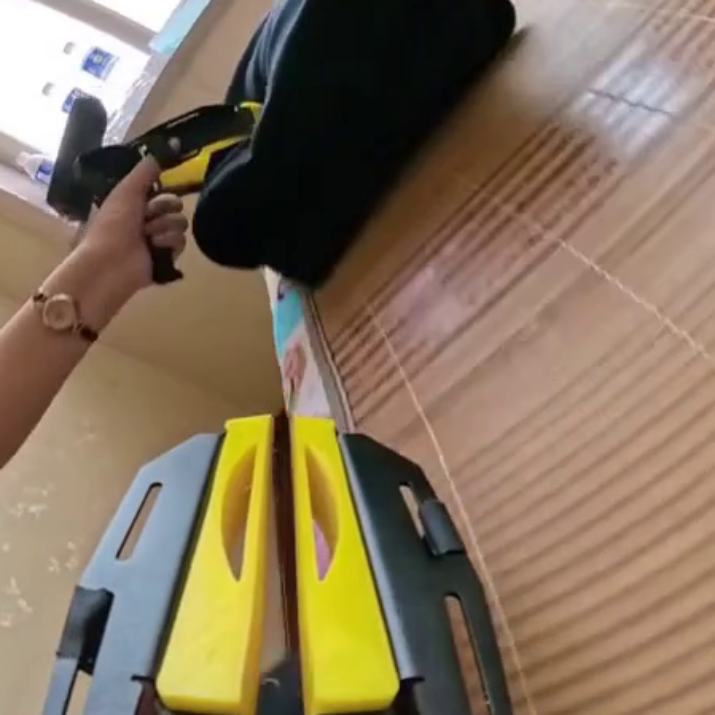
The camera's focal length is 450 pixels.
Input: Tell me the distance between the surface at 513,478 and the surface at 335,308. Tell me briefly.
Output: My estimate is 174 millimeters.
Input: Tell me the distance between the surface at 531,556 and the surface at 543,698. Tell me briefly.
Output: My estimate is 42 millimeters.
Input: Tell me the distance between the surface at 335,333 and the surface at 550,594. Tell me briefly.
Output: My estimate is 193 millimeters.
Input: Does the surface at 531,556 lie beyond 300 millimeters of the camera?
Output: No.
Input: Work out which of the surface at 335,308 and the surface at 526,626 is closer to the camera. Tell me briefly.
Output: The surface at 526,626 is in front.
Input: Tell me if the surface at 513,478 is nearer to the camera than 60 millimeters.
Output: No.
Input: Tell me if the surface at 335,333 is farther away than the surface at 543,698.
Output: Yes.
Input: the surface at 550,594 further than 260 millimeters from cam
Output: No.
